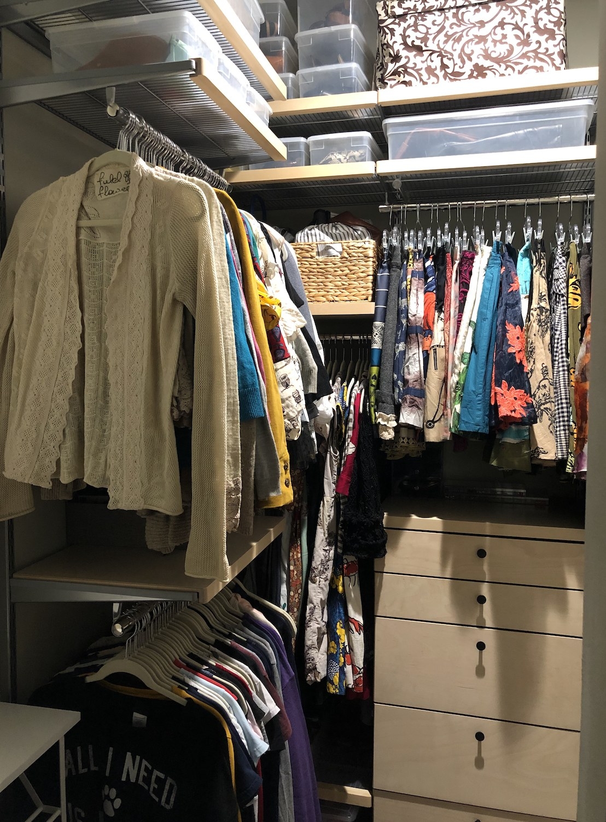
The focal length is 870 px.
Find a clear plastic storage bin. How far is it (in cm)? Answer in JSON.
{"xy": [489, 129], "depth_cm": 250.7}
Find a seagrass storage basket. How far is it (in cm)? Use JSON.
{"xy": [338, 271], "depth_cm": 259.7}
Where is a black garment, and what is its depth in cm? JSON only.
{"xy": [363, 501], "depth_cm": 255.2}
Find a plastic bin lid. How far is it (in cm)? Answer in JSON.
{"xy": [488, 113], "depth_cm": 249.2}
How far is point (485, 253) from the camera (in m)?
2.479
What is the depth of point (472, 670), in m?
2.529
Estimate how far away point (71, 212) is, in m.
1.847
